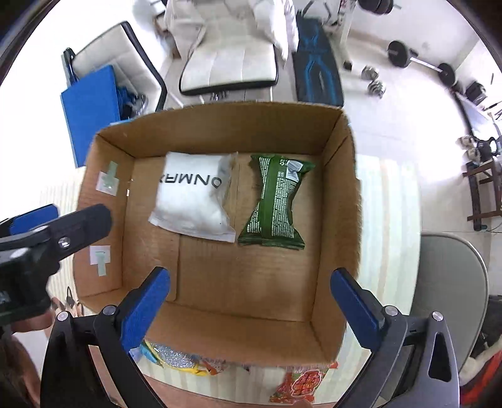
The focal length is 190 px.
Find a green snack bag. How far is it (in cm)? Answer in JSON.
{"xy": [274, 203], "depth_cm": 20.6}
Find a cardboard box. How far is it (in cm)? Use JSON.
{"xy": [339, 201], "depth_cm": 17.7}
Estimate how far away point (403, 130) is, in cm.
88.7
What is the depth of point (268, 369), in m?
0.230
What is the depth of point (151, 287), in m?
0.079
